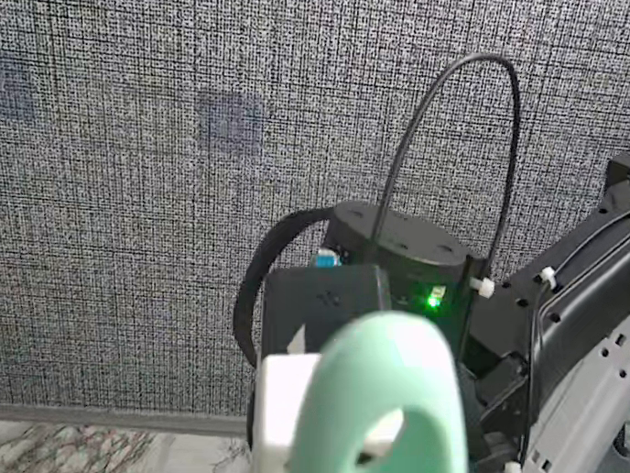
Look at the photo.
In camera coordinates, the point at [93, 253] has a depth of seventy-one centimetres.
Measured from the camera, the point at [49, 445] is sixty-nine centimetres away.
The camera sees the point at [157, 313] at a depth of seventy-four centimetres.
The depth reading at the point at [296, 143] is sixty-six centimetres.
